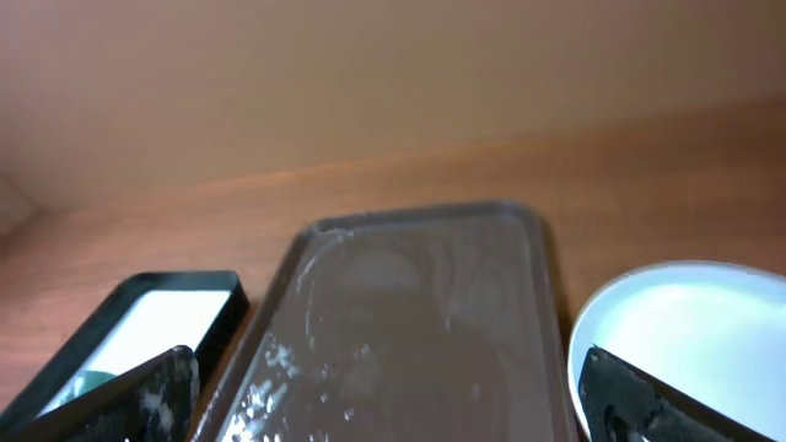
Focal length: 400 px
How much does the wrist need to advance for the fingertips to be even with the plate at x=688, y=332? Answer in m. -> 0.164 meters more.
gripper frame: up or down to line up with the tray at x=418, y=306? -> It's down.
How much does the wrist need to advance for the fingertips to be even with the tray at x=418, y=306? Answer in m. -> 0.250 meters more.
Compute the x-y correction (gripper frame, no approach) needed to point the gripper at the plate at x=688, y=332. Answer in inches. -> Move 8.8 inches right and 5.1 inches down.
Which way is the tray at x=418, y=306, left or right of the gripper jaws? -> Right.
